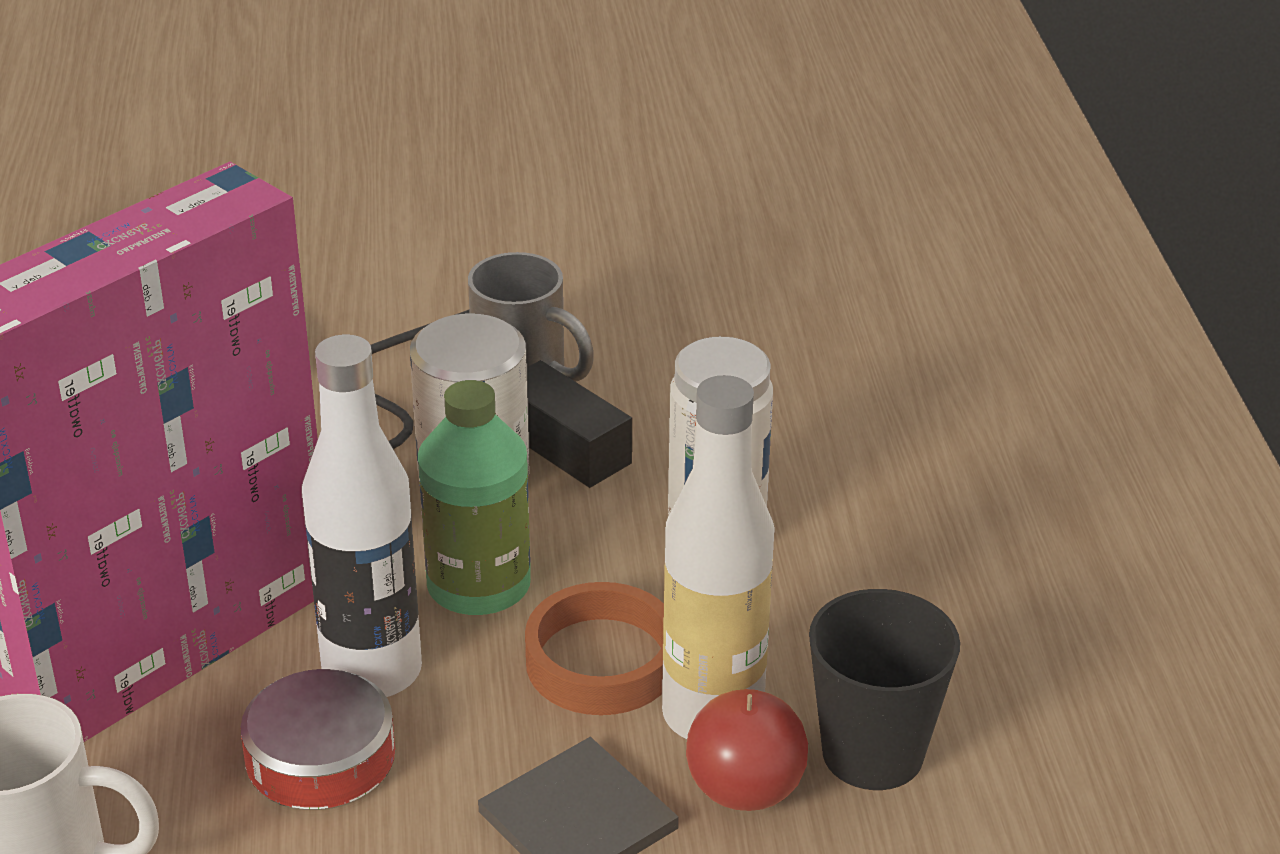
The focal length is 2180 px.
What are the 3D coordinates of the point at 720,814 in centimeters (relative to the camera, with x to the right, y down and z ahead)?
(4.5, 21.6, 121.7)

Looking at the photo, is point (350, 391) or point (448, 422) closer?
point (350, 391)

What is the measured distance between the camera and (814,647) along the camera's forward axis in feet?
3.922

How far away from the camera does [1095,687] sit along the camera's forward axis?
4.267 ft

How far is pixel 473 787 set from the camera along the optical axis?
1.232 meters

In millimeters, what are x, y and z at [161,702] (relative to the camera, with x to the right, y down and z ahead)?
(-282, 162, 1284)

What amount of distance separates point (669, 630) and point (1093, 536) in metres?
0.336

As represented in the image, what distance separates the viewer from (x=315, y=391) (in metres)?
1.533

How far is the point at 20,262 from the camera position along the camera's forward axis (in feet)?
3.729

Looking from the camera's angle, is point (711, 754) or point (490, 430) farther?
point (490, 430)

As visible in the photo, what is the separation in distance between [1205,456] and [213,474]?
0.672 meters

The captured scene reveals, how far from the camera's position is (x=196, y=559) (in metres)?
1.260

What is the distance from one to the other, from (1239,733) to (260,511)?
23.13 inches

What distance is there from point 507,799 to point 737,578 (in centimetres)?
18.0

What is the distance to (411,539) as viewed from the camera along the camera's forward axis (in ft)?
4.091

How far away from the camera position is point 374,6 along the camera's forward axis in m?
2.014

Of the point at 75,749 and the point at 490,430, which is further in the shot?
the point at 490,430

